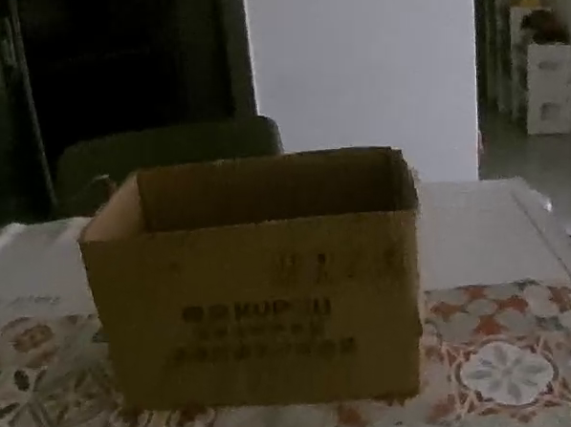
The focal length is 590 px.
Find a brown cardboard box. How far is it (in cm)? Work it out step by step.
Location: (245, 281)
Endpoints: (93, 292), (417, 269)
Size in the image = √((417 - 93)² + (292 - 269)²) = 325 px
Real size ≈ 22.2 cm
Distance = focal length × real size / size in the image = 590 × 22.2 / 325 = 40.3 cm
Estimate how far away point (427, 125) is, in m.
1.562
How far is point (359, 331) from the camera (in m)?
0.402
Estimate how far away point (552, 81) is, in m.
3.372
